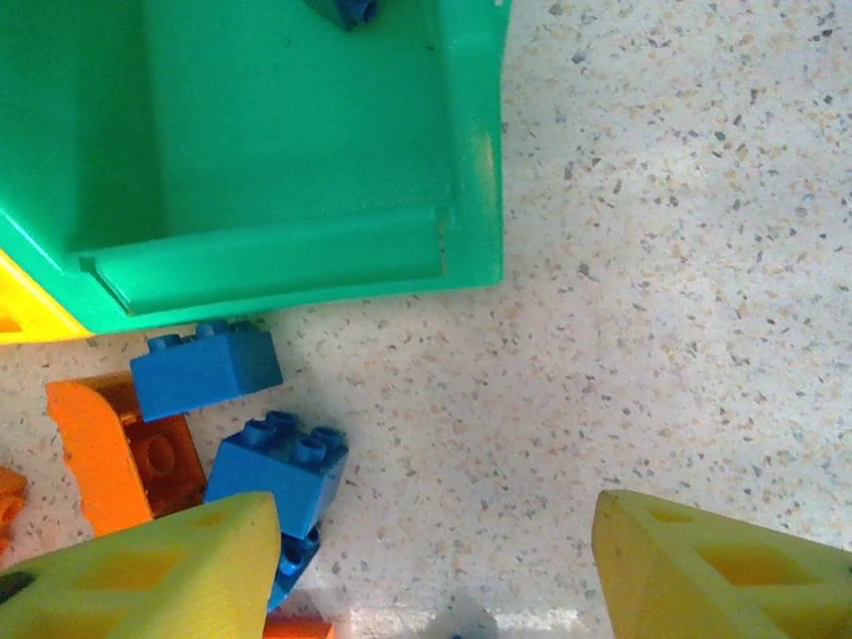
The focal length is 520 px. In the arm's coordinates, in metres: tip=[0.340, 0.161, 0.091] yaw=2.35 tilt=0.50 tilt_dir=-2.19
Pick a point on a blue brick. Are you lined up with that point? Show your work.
Blue brick: pixel (278, 473)
Going straight down, the gripper lands at: (457, 436)
Gap right in the image: about -0.049 m
Gap up in the image: about -0.005 m
Image right, in the arm's axes = (cos(yaw), sin(yaw)) = (cos(2.35), sin(2.35)) = (-0.703, 0.711)
Image up, in the arm's axes = (-sin(yaw), cos(yaw)) = (-0.711, -0.703)
Move = gap right * image right + gap up * image up = -0.049 * (-0.703, 0.711) + (-0.005) * (-0.711, -0.703) = (0.038, -0.031) m
Target = tip + move = (0.340, 0.161) + (0.038, -0.031) = (0.378, 0.130) m
Distance to move = sqrt(0.038^2 + (-0.031)^2) = 0.049 m
Lined up (within 0.02 m)? 0.049 >= 0.02, so no
